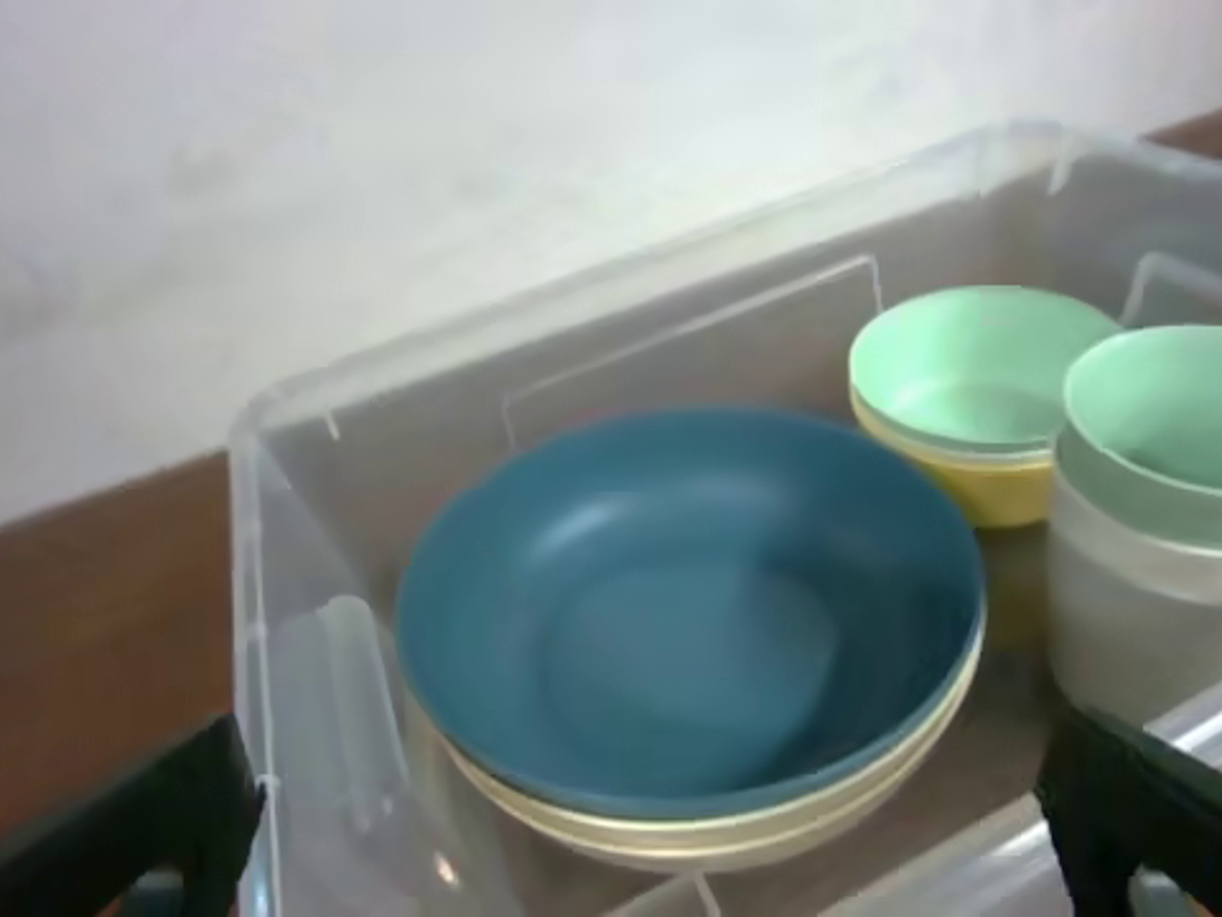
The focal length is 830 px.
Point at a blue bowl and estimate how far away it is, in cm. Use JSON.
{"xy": [691, 607], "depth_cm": 34.2}
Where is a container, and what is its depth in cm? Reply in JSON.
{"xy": [1172, 238], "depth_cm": 35.1}
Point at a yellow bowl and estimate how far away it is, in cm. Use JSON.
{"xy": [996, 487], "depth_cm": 33.6}
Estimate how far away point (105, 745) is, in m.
0.373
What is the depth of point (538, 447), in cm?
36.1
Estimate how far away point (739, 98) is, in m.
0.560
